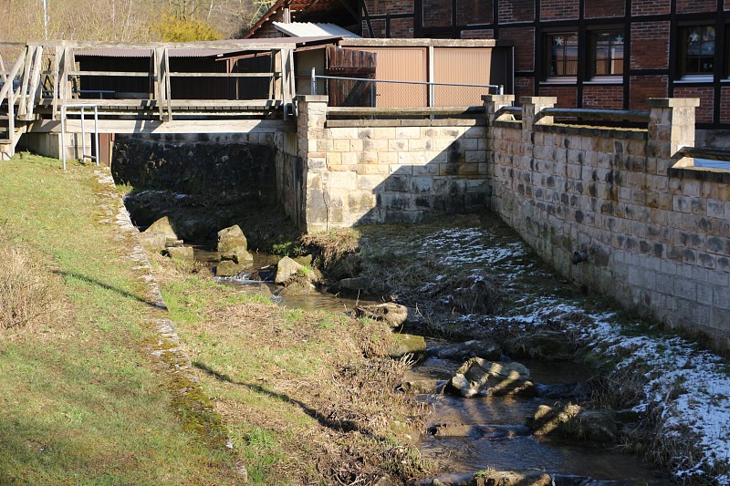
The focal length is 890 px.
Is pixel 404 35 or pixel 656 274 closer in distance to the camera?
pixel 656 274

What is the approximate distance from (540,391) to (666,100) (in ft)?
14.2

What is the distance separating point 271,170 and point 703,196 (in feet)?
48.7

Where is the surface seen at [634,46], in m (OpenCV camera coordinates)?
(6.16, -4.50, 20.44)

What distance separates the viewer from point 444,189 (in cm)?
1941

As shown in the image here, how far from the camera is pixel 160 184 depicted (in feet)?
86.0

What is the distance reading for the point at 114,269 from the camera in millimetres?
11641

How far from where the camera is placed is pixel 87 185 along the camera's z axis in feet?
53.8

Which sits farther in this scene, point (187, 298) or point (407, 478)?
point (187, 298)

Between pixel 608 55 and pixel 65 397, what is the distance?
16898mm

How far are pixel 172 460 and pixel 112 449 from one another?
1.49 feet

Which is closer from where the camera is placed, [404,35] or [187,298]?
[187,298]

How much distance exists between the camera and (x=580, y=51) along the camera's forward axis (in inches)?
836

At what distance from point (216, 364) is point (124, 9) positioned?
34.2 m

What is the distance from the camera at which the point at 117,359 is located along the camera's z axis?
8.42 m

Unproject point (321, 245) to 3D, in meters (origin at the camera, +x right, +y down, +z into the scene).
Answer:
(-0.90, 0.06, 18.67)

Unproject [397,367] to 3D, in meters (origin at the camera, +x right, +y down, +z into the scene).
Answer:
(0.43, 1.63, 11.78)

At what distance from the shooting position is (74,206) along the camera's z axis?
14.7 metres

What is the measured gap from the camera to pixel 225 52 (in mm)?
22031

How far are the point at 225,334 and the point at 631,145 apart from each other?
6.53 meters

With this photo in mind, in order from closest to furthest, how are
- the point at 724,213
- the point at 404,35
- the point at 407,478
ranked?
the point at 407,478 → the point at 724,213 → the point at 404,35

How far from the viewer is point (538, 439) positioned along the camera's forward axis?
394 inches

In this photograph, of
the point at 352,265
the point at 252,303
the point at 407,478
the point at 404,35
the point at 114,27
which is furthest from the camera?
the point at 114,27
